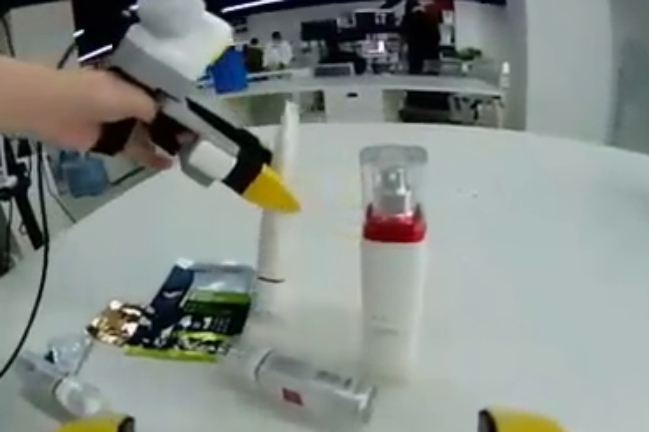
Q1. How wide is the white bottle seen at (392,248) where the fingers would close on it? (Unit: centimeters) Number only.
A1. 3.8

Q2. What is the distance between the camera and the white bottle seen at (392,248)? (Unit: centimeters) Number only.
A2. 20.4

